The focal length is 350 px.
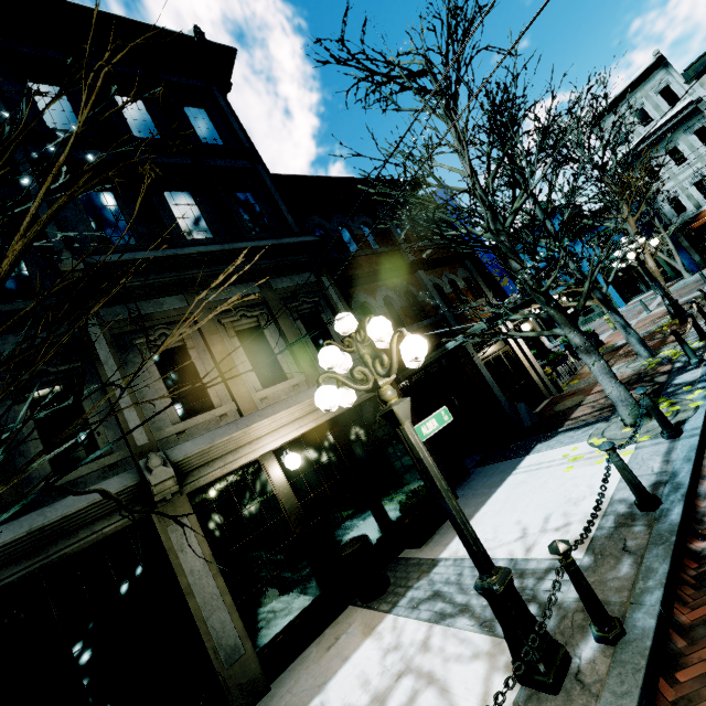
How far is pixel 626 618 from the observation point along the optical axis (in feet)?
10.2

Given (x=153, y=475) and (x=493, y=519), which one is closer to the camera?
(x=153, y=475)

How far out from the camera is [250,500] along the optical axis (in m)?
6.10

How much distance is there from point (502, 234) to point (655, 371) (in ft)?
19.6

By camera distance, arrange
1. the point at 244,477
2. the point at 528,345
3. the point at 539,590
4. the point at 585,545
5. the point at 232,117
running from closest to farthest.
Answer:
the point at 539,590
the point at 585,545
the point at 244,477
the point at 232,117
the point at 528,345

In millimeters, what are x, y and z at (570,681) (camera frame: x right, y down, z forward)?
(1772, 2669, 2871)

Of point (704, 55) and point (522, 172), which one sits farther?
point (704, 55)

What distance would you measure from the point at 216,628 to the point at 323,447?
10.7ft

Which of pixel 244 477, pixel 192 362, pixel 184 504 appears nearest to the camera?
pixel 184 504

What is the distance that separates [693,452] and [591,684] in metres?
3.77

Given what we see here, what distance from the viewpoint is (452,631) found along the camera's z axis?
163 inches

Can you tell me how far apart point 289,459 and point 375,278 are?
634 centimetres

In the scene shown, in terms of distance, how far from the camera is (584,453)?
679 cm

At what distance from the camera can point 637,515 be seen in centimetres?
432

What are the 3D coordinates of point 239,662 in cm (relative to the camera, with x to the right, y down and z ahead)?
(-159, 434, 495)

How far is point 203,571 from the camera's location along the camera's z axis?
525 cm

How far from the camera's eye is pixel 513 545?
514cm

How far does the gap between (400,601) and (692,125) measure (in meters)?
35.8

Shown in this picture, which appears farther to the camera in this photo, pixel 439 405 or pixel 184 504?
pixel 439 405

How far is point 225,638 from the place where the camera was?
5043 mm

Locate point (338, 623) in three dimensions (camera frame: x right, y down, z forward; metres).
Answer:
(-0.24, 4.40, 5.73)

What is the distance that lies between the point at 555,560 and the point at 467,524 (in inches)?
81.0

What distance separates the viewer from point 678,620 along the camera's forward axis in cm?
302
